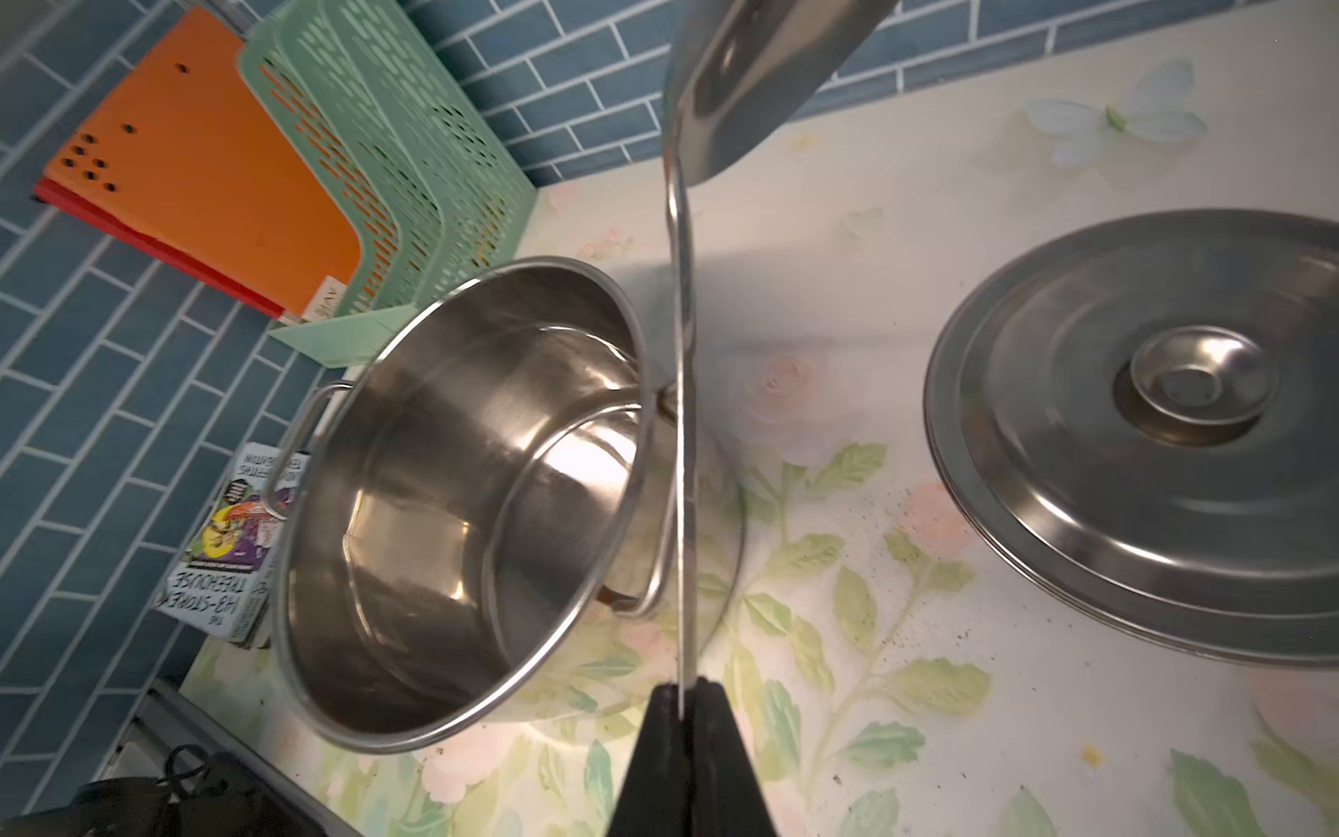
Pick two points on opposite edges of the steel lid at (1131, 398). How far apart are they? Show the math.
Real span ≈ 26.1 cm
Edges: (1131, 218), (1131, 632)
Apparent span = 632 − 218 = 414 px
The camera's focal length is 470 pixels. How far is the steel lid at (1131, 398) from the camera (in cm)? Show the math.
Distance from the camera = focal length × real span ÷ apparent span = 470 × 26.1 ÷ 414 = 29.6 cm
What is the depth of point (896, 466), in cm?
32.9
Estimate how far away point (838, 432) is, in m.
0.356
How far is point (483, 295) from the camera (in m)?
0.354
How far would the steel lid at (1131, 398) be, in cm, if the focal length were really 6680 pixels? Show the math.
Distance from the camera = focal length × real span ÷ apparent span = 6680 × 26.1 ÷ 414 = 421.1 cm
